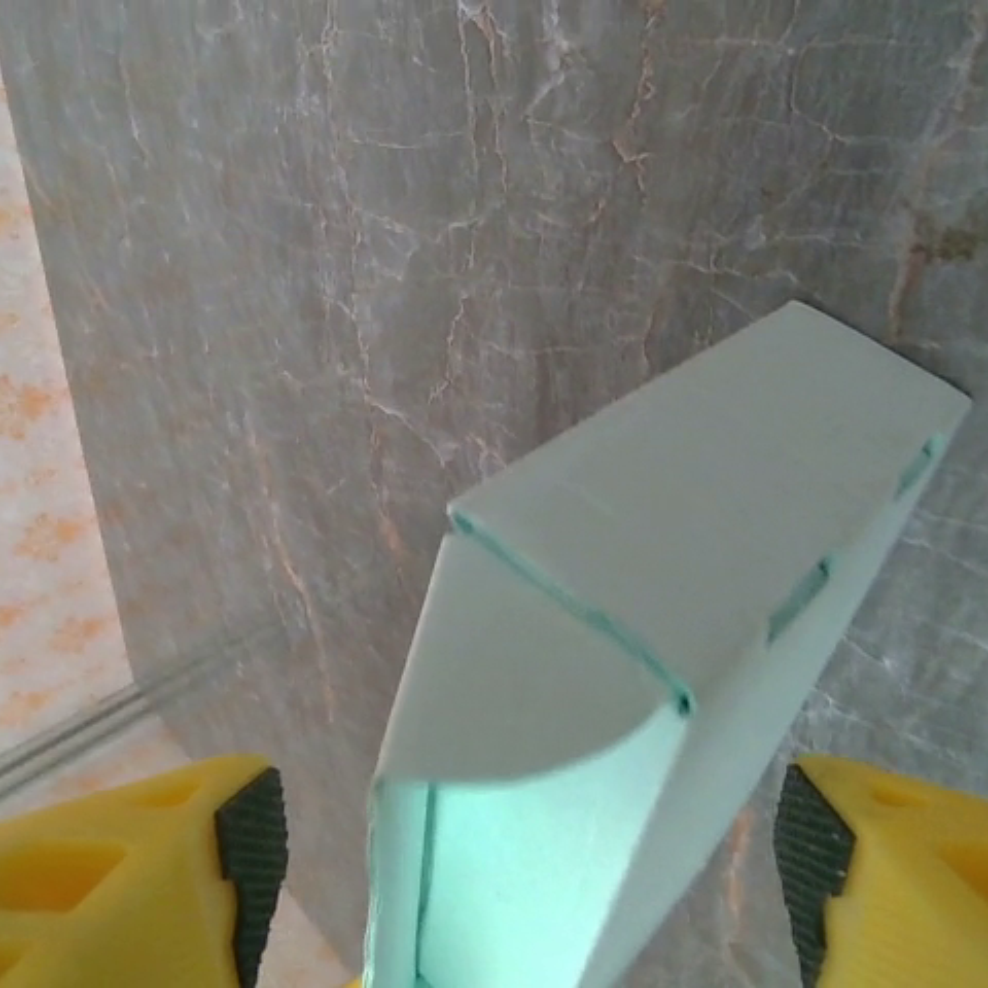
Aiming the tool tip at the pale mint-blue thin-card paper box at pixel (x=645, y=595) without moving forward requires 1.4 cm to the right and 1.7 cm up.
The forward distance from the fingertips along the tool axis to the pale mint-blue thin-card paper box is 1.5 cm.
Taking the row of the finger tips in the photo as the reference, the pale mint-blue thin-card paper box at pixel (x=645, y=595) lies above it.
